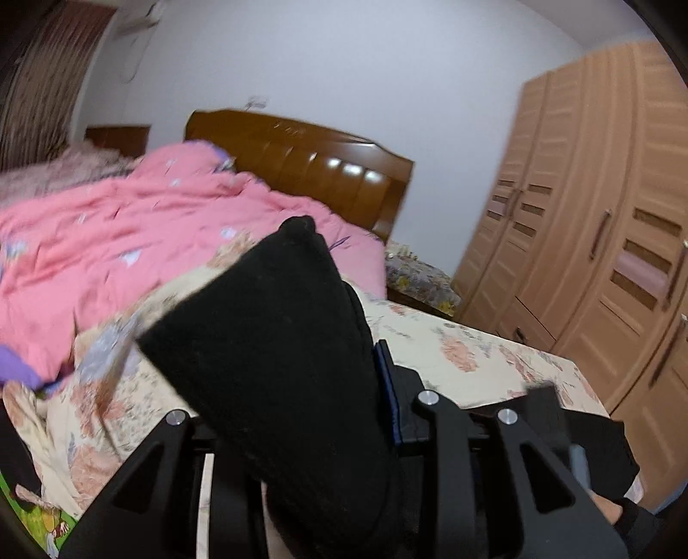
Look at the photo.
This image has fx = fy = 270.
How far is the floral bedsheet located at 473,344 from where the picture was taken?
0.55 m

